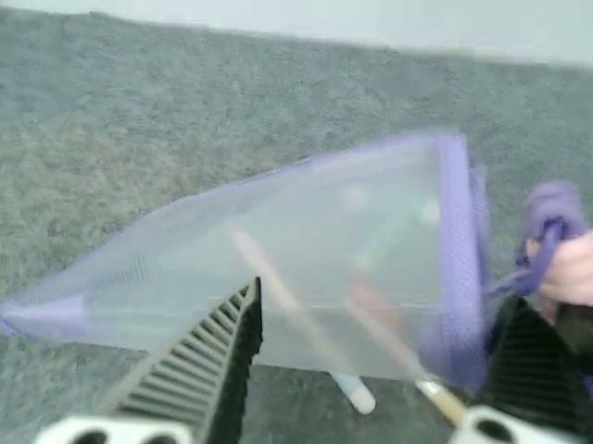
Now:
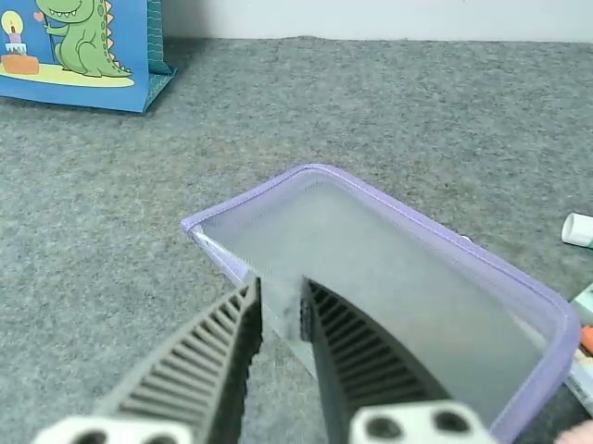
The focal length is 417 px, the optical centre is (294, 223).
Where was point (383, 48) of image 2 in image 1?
[182, 33]
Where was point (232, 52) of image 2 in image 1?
[9, 24]
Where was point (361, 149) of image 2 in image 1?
[164, 136]
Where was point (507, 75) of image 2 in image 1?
[298, 66]
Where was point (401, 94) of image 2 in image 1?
[203, 81]
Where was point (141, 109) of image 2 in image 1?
out of view
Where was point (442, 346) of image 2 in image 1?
hidden
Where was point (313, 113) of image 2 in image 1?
[110, 98]
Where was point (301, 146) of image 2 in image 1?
[98, 133]
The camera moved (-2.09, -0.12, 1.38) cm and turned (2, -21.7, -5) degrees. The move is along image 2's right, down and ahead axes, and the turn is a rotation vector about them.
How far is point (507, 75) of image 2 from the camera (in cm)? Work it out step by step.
In image 1: (298, 66)
Lens distortion: small
Corrected for the turn = (298, 66) rotated by (-2, 21.7, 5) degrees = (478, 78)
Disparity in x = 478 − 507 = -29 px
Pixels from centre = 478 − 294 = 184 px
Depth = (focal length × move right − pixels from centre × move ahead) / disparity = (417 × (-2.09) − 184 × 1.38) / (-29) = (-871.53 − 253.92) / (-29) = -1125.45 / (-29) = 38.8 cm
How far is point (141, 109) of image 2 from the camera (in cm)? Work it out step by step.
In image 1: out of view, so can't triangulate
Depth ≈ 38.9 cm
